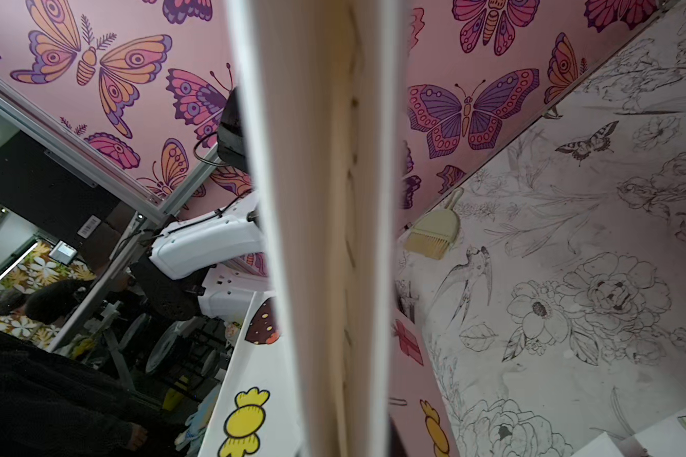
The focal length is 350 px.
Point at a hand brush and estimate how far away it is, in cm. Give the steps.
Position in the image: (431, 239)
Edge pixels: (420, 253), (463, 191)
Size in pixels = √((463 − 420)² + (253 − 191)²) = 75 px
Physical size ≈ 14.7 cm
Distance = focal length × physical size / size in pixels = 350 × 14.7 / 75 = 68.6 cm
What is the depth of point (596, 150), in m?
0.544
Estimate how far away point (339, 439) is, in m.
0.082
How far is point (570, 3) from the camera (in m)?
0.656
